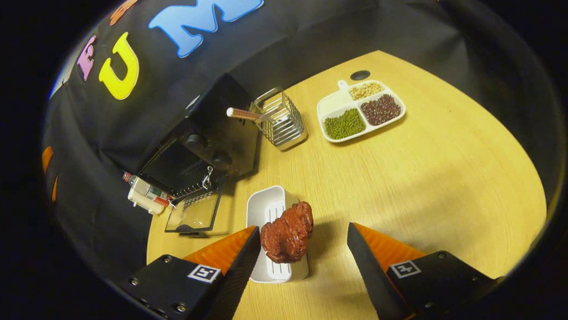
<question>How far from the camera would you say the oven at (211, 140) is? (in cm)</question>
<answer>Somewhere near 28.9 cm.</answer>
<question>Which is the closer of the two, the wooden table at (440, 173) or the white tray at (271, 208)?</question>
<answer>I'd say the wooden table.</answer>
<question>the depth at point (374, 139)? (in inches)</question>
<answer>Close to 9.6 in.</answer>
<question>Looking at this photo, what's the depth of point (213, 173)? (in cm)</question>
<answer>Roughly 36.3 cm from the viewpoint.</answer>
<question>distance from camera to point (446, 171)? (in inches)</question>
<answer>About 5.8 in.</answer>
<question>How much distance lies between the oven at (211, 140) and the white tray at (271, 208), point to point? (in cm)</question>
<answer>Roughly 16.6 cm.</answer>
